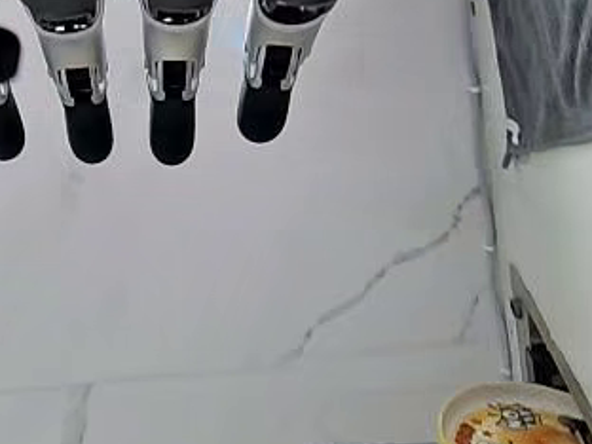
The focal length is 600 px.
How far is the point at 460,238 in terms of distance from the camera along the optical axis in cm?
85.3

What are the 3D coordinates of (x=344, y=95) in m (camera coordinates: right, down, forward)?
(0.057, -0.158, 0.786)

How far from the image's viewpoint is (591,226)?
0.45m

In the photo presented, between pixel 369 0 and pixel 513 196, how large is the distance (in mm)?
273

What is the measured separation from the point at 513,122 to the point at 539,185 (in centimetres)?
8.5

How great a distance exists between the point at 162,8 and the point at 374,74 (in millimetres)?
659

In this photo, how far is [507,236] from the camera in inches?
30.70

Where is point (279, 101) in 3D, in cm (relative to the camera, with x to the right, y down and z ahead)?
(-0.5, -3.8, 19.2)

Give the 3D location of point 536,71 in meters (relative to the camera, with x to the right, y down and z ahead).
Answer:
(0.179, -0.116, 0.522)

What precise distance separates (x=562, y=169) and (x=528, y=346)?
299 mm

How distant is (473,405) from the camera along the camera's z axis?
69.7cm

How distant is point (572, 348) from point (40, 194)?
0.71m

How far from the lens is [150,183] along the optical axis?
2.783ft

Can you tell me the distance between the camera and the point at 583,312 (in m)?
0.50

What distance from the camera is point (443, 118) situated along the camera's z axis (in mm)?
792

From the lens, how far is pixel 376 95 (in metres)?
0.78

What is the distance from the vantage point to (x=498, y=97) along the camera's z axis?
0.75 m

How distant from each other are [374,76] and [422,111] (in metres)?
0.07
